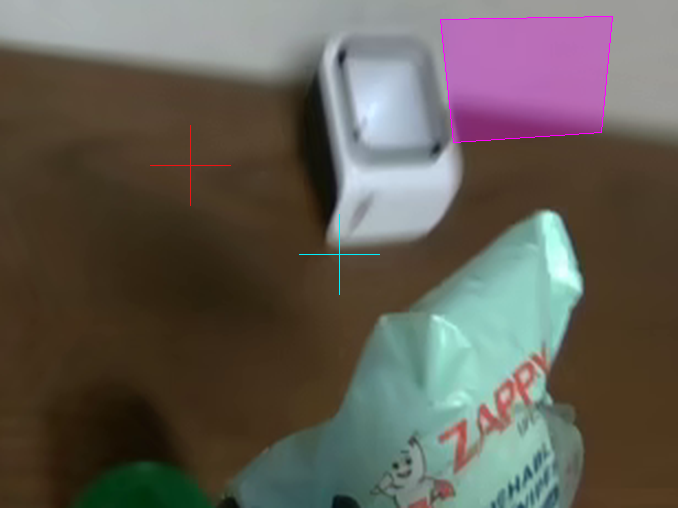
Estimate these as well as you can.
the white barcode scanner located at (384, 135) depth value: 49.5 cm.
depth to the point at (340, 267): 50.4 cm.
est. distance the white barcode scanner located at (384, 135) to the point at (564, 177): 22.4 cm.
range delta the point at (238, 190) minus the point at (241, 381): 8.0 cm.
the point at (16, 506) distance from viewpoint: 34.6 cm.
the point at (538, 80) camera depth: 61.7 cm.
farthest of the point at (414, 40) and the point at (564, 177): The point at (564, 177).
